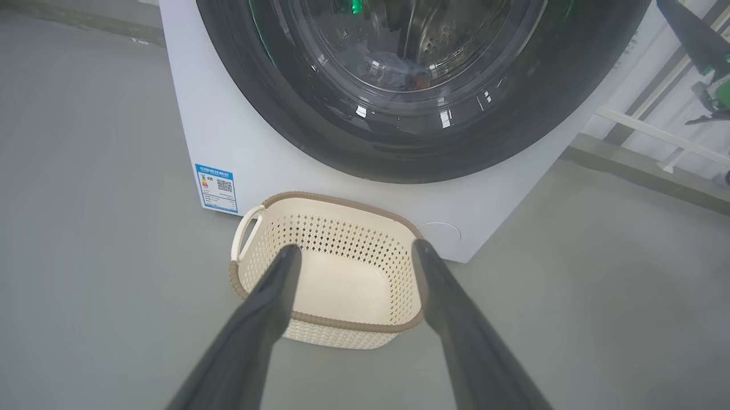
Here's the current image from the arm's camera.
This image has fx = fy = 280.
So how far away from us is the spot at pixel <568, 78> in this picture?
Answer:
0.307 m
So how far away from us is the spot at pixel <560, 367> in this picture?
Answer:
0.508 m
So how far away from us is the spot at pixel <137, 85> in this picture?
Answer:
0.756 m
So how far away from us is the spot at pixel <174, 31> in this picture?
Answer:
0.334 m
